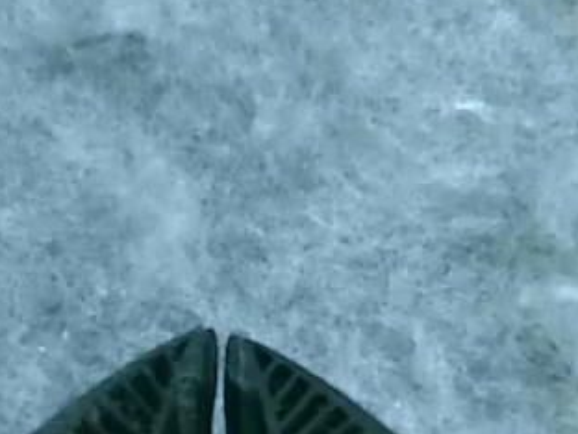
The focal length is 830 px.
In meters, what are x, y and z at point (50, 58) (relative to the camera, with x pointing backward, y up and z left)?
(-0.140, 0.027, 0.040)

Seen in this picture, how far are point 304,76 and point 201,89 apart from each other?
17 mm

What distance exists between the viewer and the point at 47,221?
13.6 centimetres

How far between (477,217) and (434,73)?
0.025m

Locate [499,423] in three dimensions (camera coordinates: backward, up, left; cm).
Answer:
(-13.0, -3.2, -3.2)

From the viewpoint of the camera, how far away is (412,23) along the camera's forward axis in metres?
0.138

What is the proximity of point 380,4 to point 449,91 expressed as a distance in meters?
0.019

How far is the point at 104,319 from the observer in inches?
5.28

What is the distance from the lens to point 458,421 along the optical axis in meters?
0.130

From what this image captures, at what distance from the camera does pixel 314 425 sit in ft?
0.340

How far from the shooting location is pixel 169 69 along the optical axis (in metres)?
0.139

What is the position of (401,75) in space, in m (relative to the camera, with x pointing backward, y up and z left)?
(-0.137, 0.023, -0.019)

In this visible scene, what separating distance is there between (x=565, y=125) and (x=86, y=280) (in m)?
0.082

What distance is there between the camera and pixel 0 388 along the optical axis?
0.133 meters

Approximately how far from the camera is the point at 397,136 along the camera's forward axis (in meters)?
0.136

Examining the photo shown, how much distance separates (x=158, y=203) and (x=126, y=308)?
0.018 m

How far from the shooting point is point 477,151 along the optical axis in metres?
0.135

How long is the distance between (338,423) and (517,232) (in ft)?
0.156
